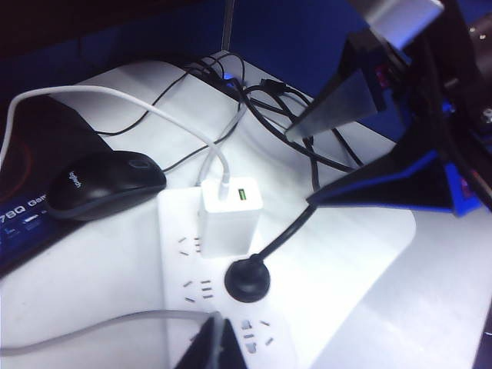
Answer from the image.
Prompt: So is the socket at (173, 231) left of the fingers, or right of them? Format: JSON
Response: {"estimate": "left"}

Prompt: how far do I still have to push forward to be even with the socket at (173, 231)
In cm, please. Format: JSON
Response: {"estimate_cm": 19.2}

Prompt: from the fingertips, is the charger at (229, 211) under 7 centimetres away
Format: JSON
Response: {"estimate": false}

